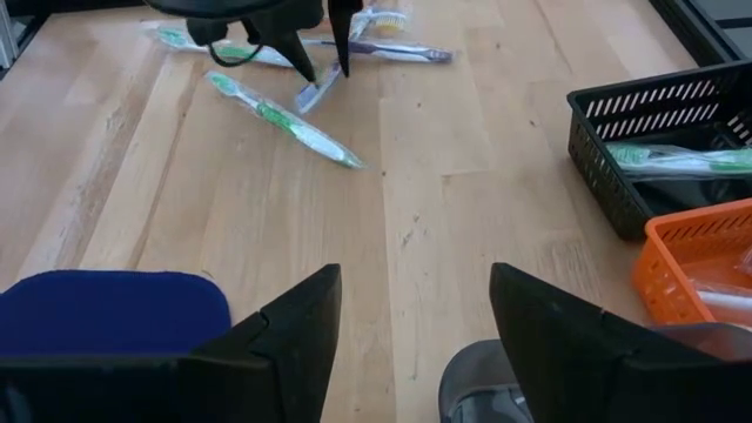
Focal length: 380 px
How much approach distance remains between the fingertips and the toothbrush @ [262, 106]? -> Roughly 10.7 in.
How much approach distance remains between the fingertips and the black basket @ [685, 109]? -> Roughly 8.2 in.
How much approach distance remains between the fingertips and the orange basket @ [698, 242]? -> Roughly 4.4 in.
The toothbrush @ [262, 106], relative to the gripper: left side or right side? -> Left.
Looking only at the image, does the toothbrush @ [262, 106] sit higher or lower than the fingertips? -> Higher.
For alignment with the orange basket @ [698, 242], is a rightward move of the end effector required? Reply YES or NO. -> YES.
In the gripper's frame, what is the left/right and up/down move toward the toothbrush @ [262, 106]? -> Left 4.7 in and up 1.0 in.
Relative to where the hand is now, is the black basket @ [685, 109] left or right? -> Right.
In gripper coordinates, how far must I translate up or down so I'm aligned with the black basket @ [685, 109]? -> Up 1.1 in.
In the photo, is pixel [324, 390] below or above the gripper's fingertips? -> Below.
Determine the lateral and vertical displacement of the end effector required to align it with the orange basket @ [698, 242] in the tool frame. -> Right 7.3 in and down 1.6 in.
